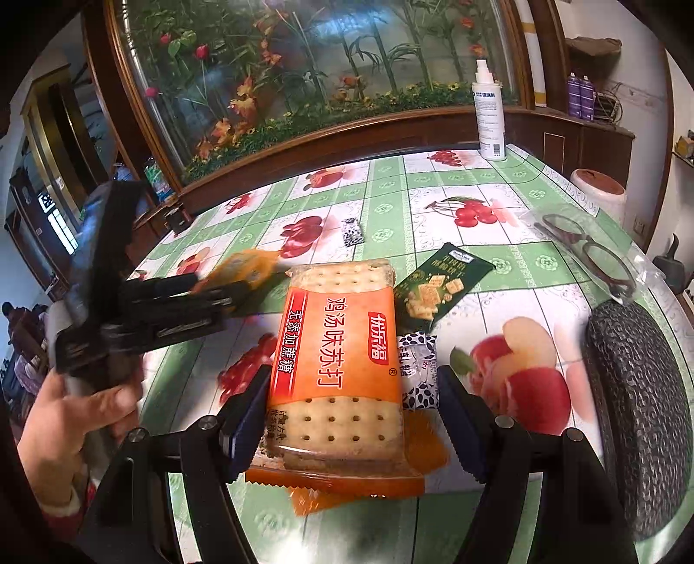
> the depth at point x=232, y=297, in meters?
Estimated at 0.19 m.
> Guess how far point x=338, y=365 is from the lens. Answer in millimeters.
Its depth is about 104 mm.
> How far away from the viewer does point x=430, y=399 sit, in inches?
About 4 in.
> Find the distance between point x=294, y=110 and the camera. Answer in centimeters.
Roughly 94 cm.
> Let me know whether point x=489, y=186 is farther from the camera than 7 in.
yes
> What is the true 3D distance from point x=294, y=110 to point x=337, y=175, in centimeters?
Roughly 84 cm.
